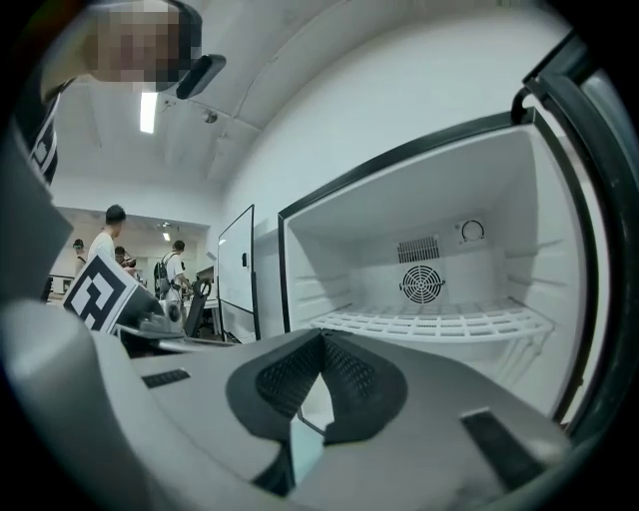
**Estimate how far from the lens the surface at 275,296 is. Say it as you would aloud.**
one hundred twenty-nine centimetres

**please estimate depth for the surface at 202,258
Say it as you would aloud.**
two hundred seventy-three centimetres

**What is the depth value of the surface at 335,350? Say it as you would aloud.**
eight centimetres

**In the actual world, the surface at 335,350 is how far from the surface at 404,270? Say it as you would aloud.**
twenty-eight centimetres

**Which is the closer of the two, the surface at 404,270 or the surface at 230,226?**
the surface at 404,270

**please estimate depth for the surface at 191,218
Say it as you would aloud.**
two hundred twenty-six centimetres

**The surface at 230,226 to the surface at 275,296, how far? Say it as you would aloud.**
ninety-six centimetres

